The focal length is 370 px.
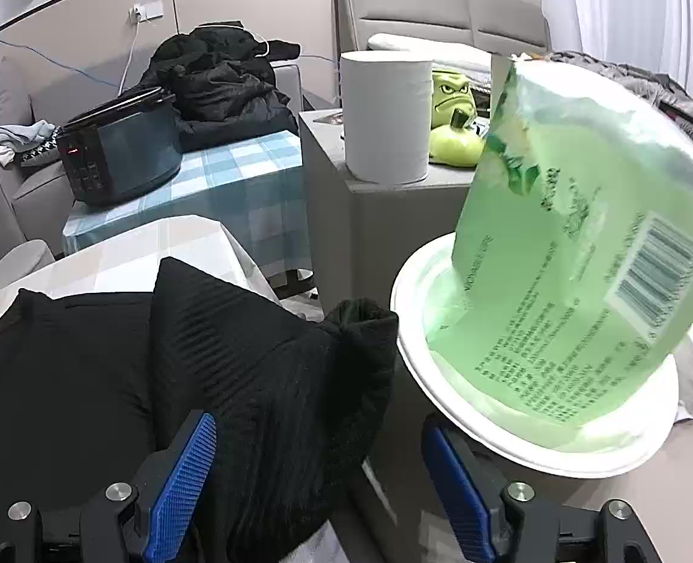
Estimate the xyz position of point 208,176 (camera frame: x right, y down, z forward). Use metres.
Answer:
(-0.330, -0.264, 0.830)

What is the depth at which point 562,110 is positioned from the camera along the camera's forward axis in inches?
3.65

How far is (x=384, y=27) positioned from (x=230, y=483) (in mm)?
3214

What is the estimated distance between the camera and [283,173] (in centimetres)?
83.3

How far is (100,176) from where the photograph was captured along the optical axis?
0.697 metres

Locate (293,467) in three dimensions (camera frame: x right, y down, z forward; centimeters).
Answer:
(-2.2, 7.9, 14.1)

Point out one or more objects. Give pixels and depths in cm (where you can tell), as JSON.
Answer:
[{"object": "green package", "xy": [594, 296], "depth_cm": 11.3}, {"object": "white bowl", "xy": [426, 386]}]

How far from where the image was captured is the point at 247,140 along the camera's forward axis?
1.046 meters

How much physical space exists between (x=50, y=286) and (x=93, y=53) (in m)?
2.342

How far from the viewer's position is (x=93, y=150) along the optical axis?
25.81 inches

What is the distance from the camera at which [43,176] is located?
3.750 ft

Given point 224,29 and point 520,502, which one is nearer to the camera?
point 520,502

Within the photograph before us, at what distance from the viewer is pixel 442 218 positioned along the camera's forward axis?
0.407m

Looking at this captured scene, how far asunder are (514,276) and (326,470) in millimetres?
111

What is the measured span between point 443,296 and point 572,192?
71 mm

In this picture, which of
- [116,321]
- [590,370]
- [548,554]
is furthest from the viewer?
[116,321]

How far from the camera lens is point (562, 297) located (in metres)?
0.122

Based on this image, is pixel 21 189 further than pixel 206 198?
Yes
